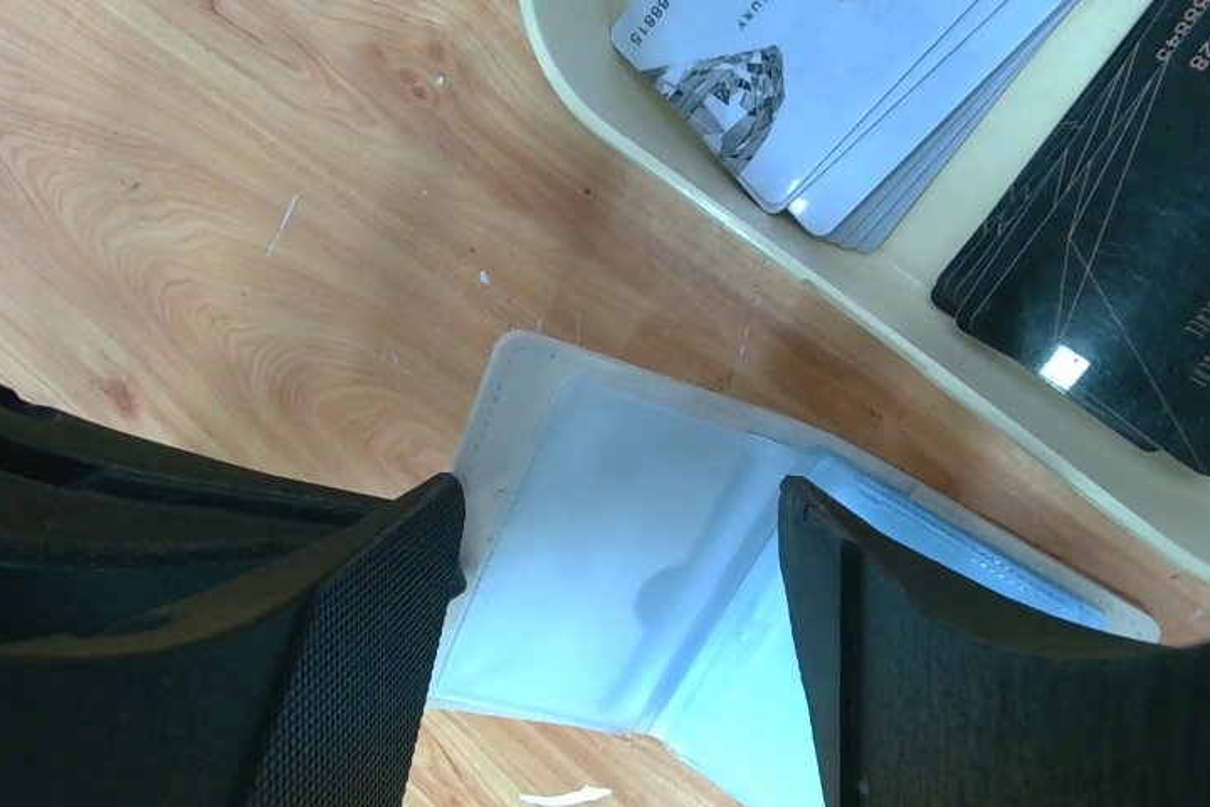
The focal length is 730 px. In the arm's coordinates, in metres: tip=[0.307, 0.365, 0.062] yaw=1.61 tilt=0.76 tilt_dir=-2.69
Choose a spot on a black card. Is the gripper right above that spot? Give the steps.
Black card: at (1177, 295)
Going straight down, the gripper lands at: (634, 483)
Gap right in the image ≈ 0.099 m
Gap up in the image ≈ 0.041 m
Image right, in the arm's axes = (cos(yaw), sin(yaw)) = (cos(1.61), sin(1.61)) = (-0.039, 0.999)
Image up, in the arm's axes = (-sin(yaw), cos(yaw)) = (-0.999, -0.039)
Move = gap right × image right + gap up × image up = 0.099 × (-0.039, 0.999) + 0.041 × (-0.999, -0.039) = (-0.045, 0.097) m
Target = tip + move = (0.307, 0.365) + (-0.045, 0.097) = (0.262, 0.462) m
Length of the move = √((-0.045)² + 0.097²) = 0.107 m
Lined up (within 0.02 m)? 0.107 ≥ 0.02, so no
